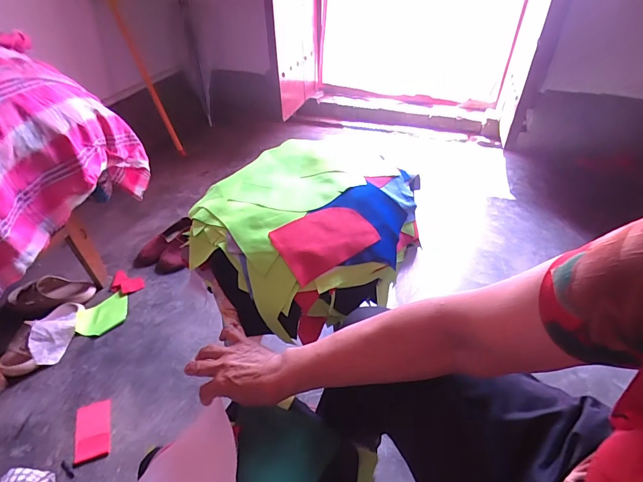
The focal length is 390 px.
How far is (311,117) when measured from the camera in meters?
2.13

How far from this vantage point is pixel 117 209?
147.1 centimetres

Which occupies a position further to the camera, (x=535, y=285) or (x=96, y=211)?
(x=96, y=211)

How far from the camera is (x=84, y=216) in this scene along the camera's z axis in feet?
4.78

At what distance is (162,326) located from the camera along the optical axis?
3.393 feet

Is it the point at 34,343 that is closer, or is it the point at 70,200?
the point at 70,200

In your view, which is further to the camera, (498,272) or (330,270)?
(498,272)

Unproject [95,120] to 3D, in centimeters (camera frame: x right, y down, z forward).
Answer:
(-51.1, -27.3, 87.9)

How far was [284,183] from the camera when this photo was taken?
0.64 m

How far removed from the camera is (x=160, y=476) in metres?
0.49

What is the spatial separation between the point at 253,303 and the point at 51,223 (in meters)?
0.55

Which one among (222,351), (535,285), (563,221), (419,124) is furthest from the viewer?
(419,124)

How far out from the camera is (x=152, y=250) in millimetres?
1213

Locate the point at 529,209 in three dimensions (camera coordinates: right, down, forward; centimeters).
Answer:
(76.3, -11.6, 142.5)

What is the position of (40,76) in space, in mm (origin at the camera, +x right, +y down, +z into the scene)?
(-596, -350, 823)

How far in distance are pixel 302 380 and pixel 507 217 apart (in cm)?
118.8

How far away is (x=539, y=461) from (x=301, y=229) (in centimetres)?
38.0

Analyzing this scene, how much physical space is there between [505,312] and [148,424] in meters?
0.81

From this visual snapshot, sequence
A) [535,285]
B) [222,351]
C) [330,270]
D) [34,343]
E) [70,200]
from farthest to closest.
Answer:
[34,343], [70,200], [330,270], [222,351], [535,285]

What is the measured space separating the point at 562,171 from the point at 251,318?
1506 millimetres

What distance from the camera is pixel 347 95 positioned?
7.243 feet

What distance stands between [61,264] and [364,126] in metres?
1.52

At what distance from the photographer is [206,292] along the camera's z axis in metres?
0.63
